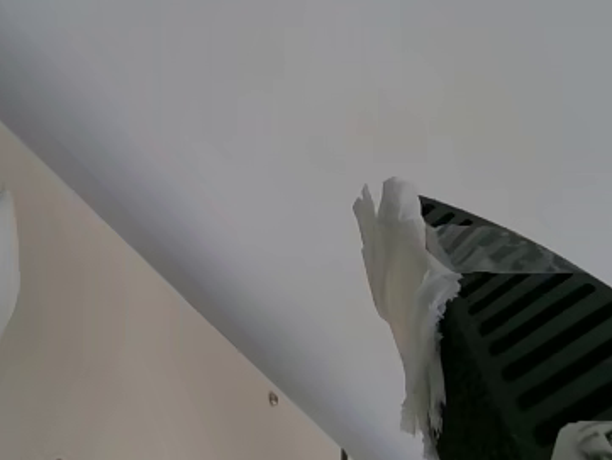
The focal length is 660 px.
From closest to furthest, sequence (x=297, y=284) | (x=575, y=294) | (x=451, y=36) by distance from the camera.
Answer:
(x=575, y=294) → (x=451, y=36) → (x=297, y=284)

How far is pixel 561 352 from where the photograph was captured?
89 mm

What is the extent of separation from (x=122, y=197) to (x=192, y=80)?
0.481 ft

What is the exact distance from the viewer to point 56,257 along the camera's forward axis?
50.3 centimetres

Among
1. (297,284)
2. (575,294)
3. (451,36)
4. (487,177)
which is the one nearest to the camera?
(575,294)

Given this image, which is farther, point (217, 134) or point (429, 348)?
point (217, 134)

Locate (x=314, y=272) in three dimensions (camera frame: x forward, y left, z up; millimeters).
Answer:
(661, -7, -41)

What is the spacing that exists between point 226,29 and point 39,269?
22.8 centimetres

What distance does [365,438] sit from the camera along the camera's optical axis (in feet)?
2.87

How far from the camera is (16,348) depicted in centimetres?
44.6

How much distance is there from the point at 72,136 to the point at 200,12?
167 millimetres

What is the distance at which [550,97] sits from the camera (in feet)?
1.68

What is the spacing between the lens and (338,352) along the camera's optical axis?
2.458 feet

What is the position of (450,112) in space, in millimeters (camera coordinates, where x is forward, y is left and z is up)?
(525, -111, 91)

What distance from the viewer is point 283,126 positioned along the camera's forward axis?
0.54 metres

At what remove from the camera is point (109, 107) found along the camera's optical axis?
1.744ft

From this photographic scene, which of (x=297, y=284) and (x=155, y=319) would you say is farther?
(x=297, y=284)

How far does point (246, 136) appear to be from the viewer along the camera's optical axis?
1.804 ft

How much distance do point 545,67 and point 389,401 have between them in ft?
1.50

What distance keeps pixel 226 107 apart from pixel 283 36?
0.259 ft

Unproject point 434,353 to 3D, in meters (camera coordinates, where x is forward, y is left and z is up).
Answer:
(0.102, -0.019, -0.018)

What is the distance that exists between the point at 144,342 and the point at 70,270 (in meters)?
0.10

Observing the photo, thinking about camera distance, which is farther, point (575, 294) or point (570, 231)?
point (570, 231)
